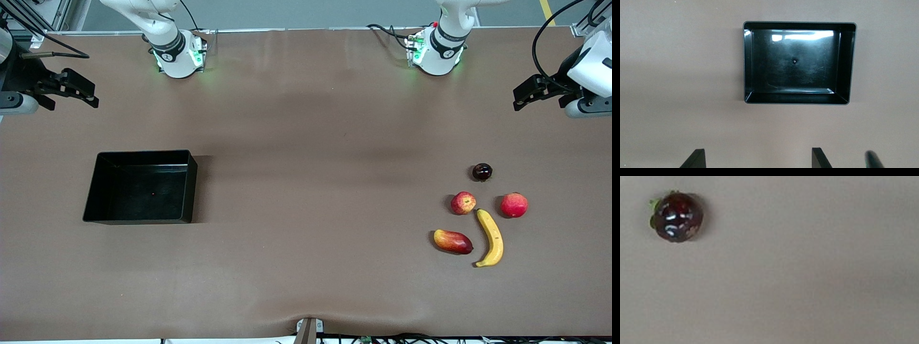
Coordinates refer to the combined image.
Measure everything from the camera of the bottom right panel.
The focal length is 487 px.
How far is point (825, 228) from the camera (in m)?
0.614
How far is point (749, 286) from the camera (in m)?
0.640
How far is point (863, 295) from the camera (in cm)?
63.1
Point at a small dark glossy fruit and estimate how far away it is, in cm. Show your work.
Pixel: (677, 218)
Opposite edges: (668, 241), (686, 194)
Span in the image = sqrt((686 - 668)^2 + (241 - 194)^2) = 50 px
Actual span: about 6.0 cm
Depth = focal length * actual span / span in the image = 487 * 6.0 / 50 = 58.4 cm
